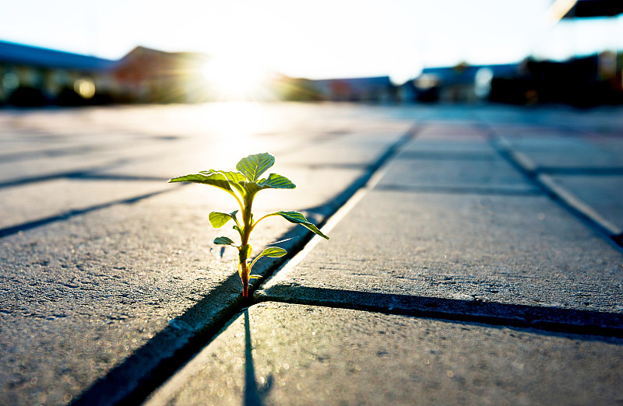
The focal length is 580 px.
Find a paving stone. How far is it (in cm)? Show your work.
Location: (455, 173)
Endpoints: (389, 169), (539, 190)
Size in pixels = √((539 - 389)² + (190 - 169)²) = 151 px
Actual size ≈ 11.2 cm
Distance from the camera = focal length × actual size / size in pixels = 580 × 11.2 / 151 = 43.0 cm
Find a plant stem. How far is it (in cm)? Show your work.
Location: (245, 241)
Endpoints: (243, 296), (249, 194)
Size in pixels = √((249 - 243)² + (296 - 194)²) = 102 px
Actual size ≈ 3.4 cm
Distance from the camera = focal length × actual size / size in pixels = 580 × 3.4 / 102 = 19.3 cm
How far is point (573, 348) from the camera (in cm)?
16.6
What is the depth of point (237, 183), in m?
0.181
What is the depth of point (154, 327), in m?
0.174
